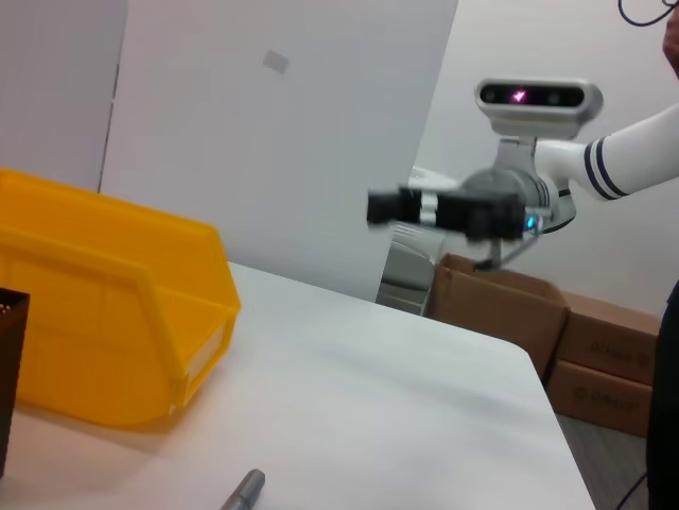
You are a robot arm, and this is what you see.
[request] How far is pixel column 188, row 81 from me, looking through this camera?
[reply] From the viewpoint of this photo, pixel column 188, row 81 is 85.1 cm away.
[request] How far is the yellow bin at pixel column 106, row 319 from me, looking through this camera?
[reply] From the viewpoint of this photo, the yellow bin at pixel column 106, row 319 is 40.6 cm away.
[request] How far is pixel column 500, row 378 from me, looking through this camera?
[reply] From the viewpoint of this photo, pixel column 500, row 378 is 70.1 cm away.
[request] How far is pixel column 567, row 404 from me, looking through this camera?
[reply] From the viewpoint of this photo, pixel column 567, row 404 is 268.3 cm away.
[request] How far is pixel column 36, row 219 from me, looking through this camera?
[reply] From the viewpoint of this photo, pixel column 36, row 219 is 52.9 cm away.
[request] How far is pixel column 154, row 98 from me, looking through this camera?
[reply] From the viewpoint of this photo, pixel column 154, row 98 is 86.1 cm away.
